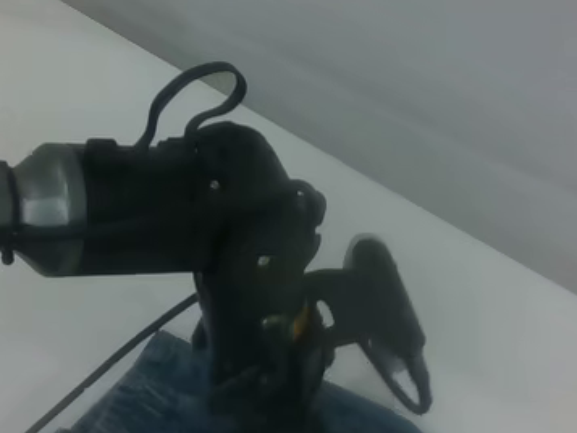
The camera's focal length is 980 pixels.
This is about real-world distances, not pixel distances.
Between point (519, 332) and point (107, 227), how far is it?
Answer:
That's roughly 43.8 cm.
Is point (408, 34) nearer to the point the photo was taken from than point (209, 10)? Reply YES or NO.
Answer:
YES.
What is the distance between the camera and point (104, 328)?
Answer:
I'd estimate 78.2 cm.
Checking: how far is point (54, 344) from point (104, 328)?
Answer:
Close to 4.1 cm.
Who's farther from the camera here, point (107, 227) or point (519, 332)?
Answer:
The more distant is point (519, 332).
What's the straight distance from point (542, 328) over to point (408, 34)?
Answer:
About 26.8 cm.
In this picture, how far from the camera is point (54, 344)?
Answer:
Maybe 77.0 cm.
How far is point (542, 328) from me, looking through this camera?
Answer:
Roughly 79.9 cm from the viewpoint.
